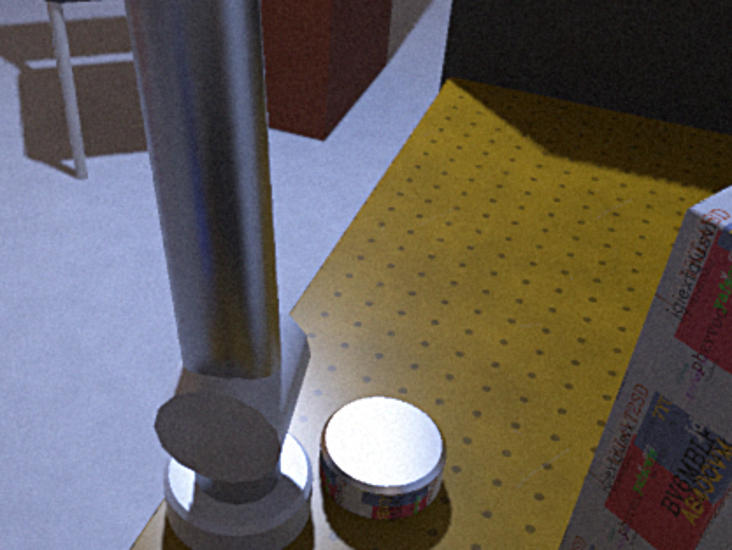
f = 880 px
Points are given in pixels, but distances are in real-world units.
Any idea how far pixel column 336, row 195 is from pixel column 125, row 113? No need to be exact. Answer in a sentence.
From pixel column 336, row 195 to pixel column 125, row 113 it is 679 mm.
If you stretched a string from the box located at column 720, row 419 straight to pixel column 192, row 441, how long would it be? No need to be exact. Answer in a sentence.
Measured point to point, the box located at column 720, row 419 and pixel column 192, row 441 are 274 mm apart.
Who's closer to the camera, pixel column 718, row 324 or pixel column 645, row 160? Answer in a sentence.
Between pixel column 718, row 324 and pixel column 645, row 160, the one closer to the camera is pixel column 718, row 324.
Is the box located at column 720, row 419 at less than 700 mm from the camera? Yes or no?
Yes.
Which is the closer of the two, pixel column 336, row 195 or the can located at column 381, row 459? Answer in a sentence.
The nearer to the camera, of pixel column 336, row 195 and the can located at column 381, row 459, is the can located at column 381, row 459.
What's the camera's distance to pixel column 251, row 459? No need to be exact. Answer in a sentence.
The distance between the lens and pixel column 251, row 459 is 486 mm.
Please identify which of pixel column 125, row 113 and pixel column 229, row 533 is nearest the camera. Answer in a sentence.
Of pixel column 125, row 113 and pixel column 229, row 533, the lower depth value goes to pixel column 229, row 533.
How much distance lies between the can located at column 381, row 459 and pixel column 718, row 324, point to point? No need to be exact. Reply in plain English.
Straight-line distance, the can located at column 381, row 459 to pixel column 718, row 324: 288 mm.
